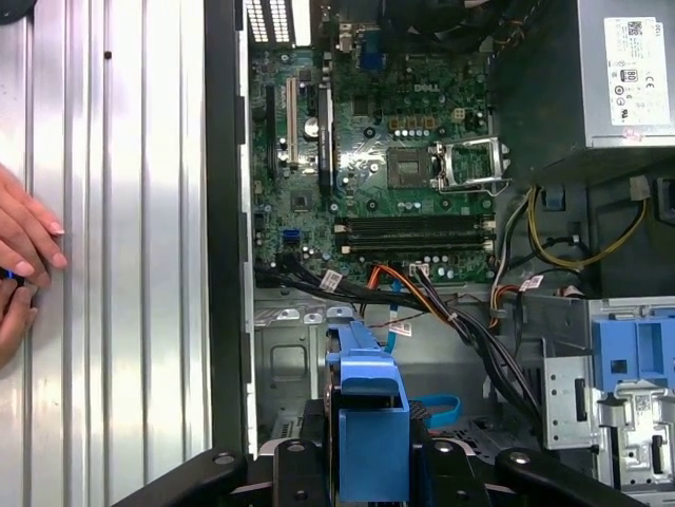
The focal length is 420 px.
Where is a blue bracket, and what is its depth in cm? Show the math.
Location: (373, 435)
Endpoints: (339, 415), (408, 408)
Span in pixels = √((408 - 339)² + (415 - 408)²) = 69 px
Real span ≈ 2.0 cm
Depth = focal length × real span / span in pixels = 420 × 2.0 / 69 = 12.2 cm
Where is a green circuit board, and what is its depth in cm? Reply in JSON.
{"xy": [420, 100], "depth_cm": 43.5}
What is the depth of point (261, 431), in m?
0.42
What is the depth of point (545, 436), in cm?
28.0
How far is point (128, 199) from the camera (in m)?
0.44
